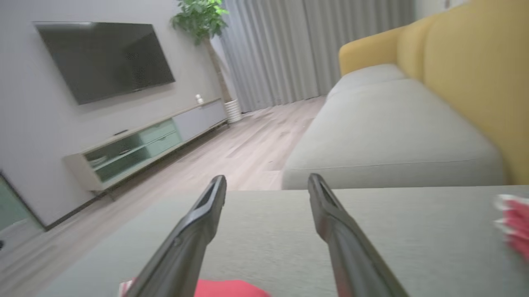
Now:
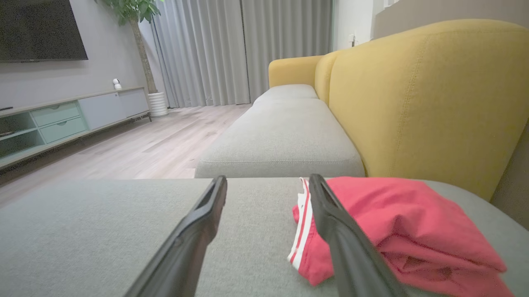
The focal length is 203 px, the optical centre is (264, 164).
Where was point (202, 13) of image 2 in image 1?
[265, 15]
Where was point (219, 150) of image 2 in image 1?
[306, 155]
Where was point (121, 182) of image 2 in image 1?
hidden
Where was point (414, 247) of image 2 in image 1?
out of view
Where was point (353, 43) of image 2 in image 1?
[448, 3]
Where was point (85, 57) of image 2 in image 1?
[173, 80]
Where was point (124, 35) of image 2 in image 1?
[200, 54]
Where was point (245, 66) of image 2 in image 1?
[312, 58]
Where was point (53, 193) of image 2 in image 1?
[167, 207]
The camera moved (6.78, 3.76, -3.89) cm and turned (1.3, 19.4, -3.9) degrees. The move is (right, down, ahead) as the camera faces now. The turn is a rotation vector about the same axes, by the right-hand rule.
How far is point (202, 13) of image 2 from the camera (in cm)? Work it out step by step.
Match in image 1: (265, 15)
Lens distortion: small
With the camera's turn undone = (265, 15) rotated by (-1.3, -19.4, 3.9) degrees = (205, 13)
Parallax in x = 205 − 202 = 3 px, too small to triangulate
Depth by eye ≈ 331.9 cm
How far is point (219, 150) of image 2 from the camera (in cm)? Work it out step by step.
Match in image 1: (306, 155)
Lens distortion: small
With the camera's turn undone = (306, 155) rotated by (-1.3, -19.4, 3.9) degrees = (237, 160)
Parallax in x = 237 − 219 = 18 px
Pixels from centre = 237 − 264 = -27 px
Depth = (focal length × move right − pixels from centre × move ahead) ÷ parallax = (203 × 6.78 − (-27) × (-3.89)) ÷ 18 = (1376.34 − 105.03) ÷ 18 = 1271.31 ÷ 18 = 70.6 cm
